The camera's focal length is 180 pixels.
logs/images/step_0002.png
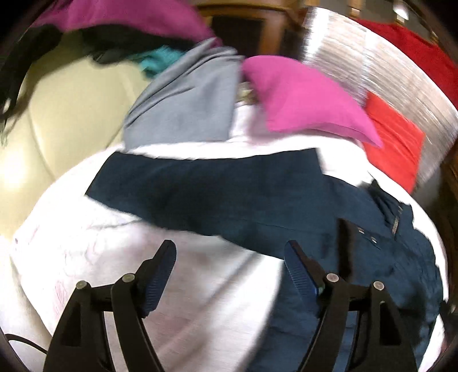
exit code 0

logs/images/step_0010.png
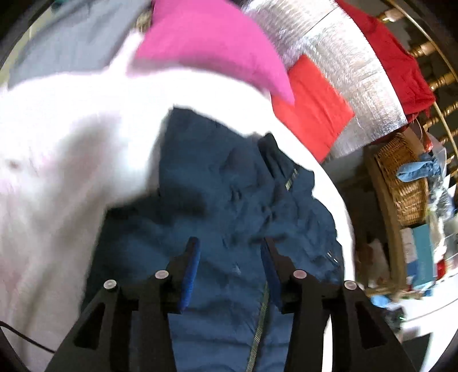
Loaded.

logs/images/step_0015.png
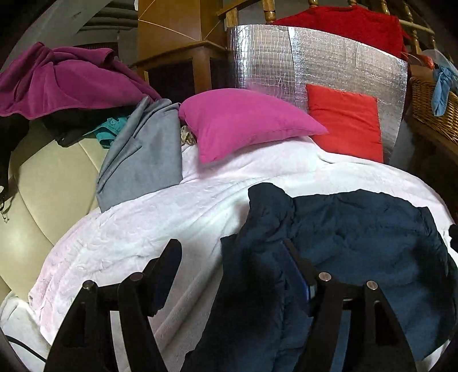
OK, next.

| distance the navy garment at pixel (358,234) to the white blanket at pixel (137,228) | 15.4 inches |
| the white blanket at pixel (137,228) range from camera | 12.8 inches |
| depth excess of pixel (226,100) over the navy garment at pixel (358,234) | 9.7 inches |
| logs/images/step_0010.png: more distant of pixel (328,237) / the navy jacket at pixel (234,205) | pixel (328,237) |
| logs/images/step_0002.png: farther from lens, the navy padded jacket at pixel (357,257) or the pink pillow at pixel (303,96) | the pink pillow |
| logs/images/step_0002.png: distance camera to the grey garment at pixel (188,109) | 14.1 inches |
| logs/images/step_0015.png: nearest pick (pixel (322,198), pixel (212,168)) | pixel (322,198) |
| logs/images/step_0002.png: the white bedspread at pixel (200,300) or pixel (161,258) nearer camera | pixel (161,258) |
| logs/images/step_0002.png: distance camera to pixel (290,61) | 13.4 inches |
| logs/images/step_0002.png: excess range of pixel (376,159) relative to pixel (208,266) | 12.2 inches |
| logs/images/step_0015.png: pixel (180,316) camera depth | 7.3 inches |
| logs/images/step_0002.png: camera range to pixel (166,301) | 6.2 inches |
